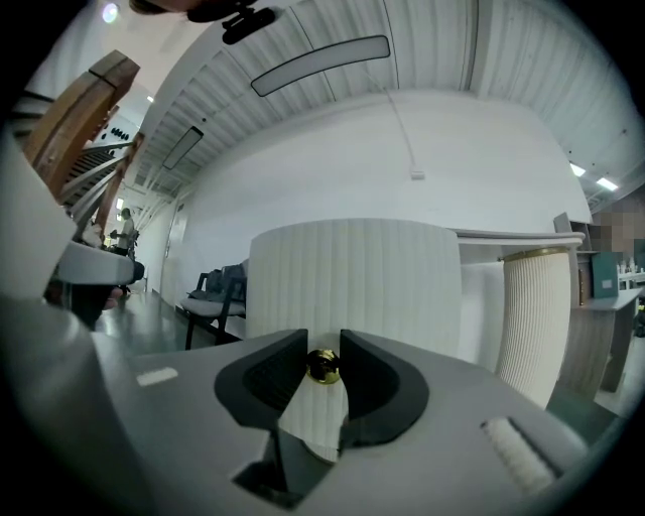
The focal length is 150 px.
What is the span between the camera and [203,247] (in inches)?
59.30

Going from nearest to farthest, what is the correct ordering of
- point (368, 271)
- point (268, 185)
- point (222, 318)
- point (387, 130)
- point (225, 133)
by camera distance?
point (368, 271) → point (222, 318) → point (387, 130) → point (268, 185) → point (225, 133)

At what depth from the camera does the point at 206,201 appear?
1.70m

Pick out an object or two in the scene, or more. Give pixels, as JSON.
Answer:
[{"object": "small brass drawer knob", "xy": [323, 364]}]

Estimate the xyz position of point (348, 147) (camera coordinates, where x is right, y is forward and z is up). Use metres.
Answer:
(0.178, 1.025, 0.845)

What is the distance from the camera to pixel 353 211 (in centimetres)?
92.2

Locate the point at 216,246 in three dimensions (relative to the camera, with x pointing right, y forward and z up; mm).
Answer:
(-1138, 1395, 110)

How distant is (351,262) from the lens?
0.11 meters

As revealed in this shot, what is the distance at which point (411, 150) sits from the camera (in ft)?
2.77

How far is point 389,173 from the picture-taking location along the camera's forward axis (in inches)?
34.53

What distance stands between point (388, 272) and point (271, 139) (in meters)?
1.97

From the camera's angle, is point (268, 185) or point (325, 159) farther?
point (268, 185)

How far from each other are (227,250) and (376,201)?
1349 mm

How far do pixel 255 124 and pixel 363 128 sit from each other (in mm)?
1458

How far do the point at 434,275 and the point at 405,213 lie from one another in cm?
82.7

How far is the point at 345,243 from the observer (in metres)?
0.12

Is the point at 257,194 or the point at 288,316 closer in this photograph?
the point at 288,316

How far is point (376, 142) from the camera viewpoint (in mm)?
948
